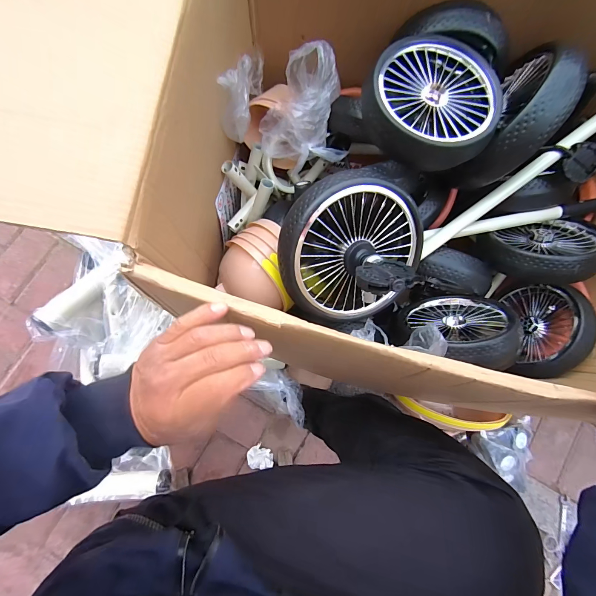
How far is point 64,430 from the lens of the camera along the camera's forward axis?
0.237 m

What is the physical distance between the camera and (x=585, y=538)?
0.258 m

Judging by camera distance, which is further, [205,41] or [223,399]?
[205,41]

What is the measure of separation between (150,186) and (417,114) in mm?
397

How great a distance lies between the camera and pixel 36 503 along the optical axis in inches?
9.15

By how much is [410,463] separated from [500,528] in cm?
10.3

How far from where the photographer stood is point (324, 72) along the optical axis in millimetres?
502

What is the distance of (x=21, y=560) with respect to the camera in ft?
2.263

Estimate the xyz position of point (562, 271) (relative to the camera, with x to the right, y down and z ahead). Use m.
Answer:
(0.457, -0.046, 0.544)

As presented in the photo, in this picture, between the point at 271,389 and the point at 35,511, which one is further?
the point at 271,389

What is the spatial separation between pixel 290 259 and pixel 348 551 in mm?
355

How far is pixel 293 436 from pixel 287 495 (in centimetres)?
42.6

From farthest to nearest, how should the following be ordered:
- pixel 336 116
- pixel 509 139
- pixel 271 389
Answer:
pixel 271 389 > pixel 336 116 > pixel 509 139

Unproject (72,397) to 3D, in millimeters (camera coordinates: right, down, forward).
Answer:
(-195, 86, 272)

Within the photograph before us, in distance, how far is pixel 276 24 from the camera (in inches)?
21.92

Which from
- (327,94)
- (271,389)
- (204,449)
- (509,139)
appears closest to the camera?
(509,139)

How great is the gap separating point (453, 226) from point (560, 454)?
2.236ft

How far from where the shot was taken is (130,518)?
36.6 cm

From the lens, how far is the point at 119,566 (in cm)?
27.5

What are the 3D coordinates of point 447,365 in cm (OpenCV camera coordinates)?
(14.1, 6.4, 29.6)

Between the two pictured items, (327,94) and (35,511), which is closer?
(35,511)

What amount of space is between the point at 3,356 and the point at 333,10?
3.357ft

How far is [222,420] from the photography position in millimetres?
768
